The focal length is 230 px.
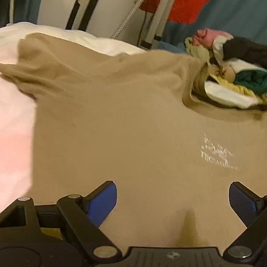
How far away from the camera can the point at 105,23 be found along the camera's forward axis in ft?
4.860

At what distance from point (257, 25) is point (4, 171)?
1566 millimetres

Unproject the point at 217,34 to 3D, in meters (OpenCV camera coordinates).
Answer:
(0.456, -0.559, 1.134)

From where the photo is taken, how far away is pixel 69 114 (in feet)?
0.980

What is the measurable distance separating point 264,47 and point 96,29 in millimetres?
1129

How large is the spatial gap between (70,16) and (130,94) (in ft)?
3.759

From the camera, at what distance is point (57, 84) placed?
1.076 feet

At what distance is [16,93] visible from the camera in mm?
310

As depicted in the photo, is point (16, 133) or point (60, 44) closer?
point (16, 133)

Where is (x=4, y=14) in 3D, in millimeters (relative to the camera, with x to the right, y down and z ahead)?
(-1010, -861, 1346)

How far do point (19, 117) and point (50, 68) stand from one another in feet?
0.350

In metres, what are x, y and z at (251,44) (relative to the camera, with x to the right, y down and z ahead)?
(0.595, -0.467, 1.004)

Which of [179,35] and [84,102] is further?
[179,35]

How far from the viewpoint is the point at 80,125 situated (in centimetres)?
28.9

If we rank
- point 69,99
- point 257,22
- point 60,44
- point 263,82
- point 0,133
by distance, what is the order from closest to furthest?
point 0,133 → point 69,99 → point 60,44 → point 263,82 → point 257,22

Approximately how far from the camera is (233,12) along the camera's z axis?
4.008ft

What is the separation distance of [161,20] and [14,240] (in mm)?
1004

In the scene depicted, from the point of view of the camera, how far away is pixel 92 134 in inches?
11.10

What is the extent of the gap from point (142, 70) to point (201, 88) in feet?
0.394

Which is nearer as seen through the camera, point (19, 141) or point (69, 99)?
point (19, 141)

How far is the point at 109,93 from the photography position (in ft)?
1.143

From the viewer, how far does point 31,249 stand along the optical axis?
0.200 feet

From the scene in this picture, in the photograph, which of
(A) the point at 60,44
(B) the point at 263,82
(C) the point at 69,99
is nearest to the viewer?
(C) the point at 69,99
